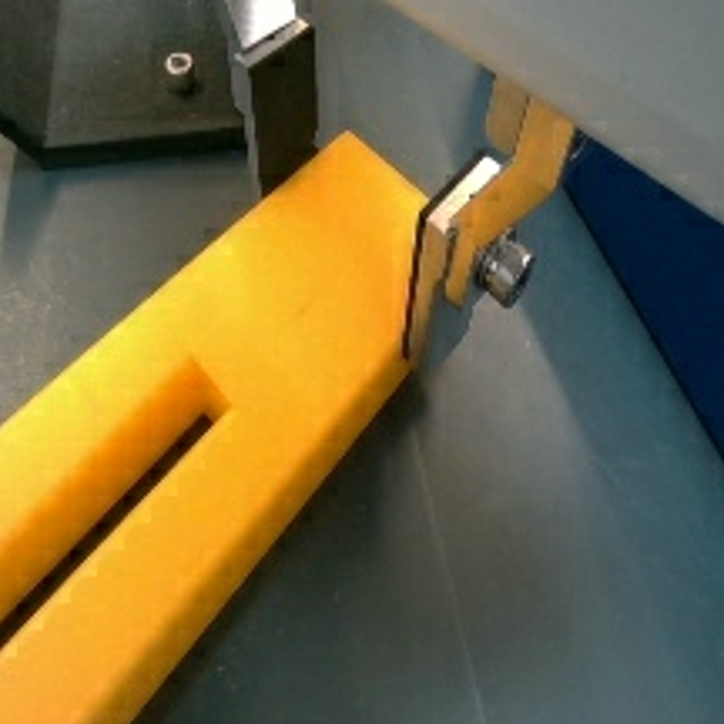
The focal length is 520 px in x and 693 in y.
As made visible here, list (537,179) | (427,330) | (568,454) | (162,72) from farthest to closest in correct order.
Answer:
(162,72) → (568,454) → (427,330) → (537,179)

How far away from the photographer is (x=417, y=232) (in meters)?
0.105

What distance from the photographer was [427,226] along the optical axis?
10.2cm

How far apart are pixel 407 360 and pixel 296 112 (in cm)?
5.8

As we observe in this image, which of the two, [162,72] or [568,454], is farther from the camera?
[162,72]

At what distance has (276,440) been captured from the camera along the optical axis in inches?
4.36

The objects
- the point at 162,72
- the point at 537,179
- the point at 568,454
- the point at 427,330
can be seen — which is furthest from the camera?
the point at 162,72

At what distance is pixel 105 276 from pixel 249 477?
8.0 cm

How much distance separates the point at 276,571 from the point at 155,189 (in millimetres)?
106

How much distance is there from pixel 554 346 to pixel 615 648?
0.065 meters

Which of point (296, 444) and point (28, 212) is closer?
point (296, 444)

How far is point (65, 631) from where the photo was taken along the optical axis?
0.294ft

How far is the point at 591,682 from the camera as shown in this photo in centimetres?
12.1

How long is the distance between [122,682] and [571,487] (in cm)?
11.2

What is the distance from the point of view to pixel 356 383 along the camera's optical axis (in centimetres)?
12.0

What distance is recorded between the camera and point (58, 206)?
162mm

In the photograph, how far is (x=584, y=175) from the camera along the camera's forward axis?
7.22 inches

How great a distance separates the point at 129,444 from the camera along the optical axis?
0.362 feet

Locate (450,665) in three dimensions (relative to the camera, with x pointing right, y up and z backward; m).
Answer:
(0.020, -0.051, -0.118)

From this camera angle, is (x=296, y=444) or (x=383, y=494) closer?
(x=296, y=444)

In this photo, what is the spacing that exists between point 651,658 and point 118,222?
0.566 ft

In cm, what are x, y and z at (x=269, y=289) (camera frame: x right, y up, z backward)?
(-2.3, 1.3, -12.7)

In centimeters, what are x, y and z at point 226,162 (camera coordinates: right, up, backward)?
(-4.8, 5.2, -18.0)
